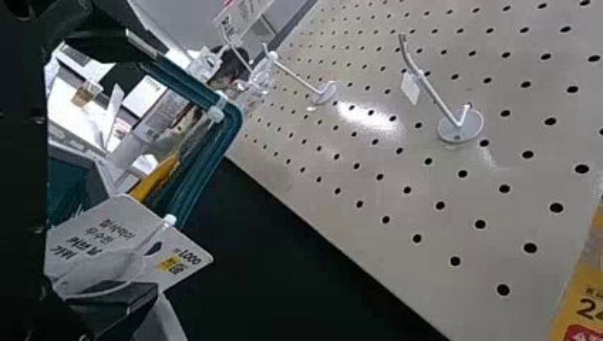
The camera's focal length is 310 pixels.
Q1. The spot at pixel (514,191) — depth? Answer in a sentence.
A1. Its depth is about 19.6 cm.

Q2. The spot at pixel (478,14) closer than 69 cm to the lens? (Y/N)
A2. Y

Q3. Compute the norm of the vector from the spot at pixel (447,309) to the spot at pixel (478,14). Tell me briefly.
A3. Close to 28.1 cm.

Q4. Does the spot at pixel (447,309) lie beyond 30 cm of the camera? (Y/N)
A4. N

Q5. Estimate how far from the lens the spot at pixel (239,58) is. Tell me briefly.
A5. Estimated at 49.2 cm.

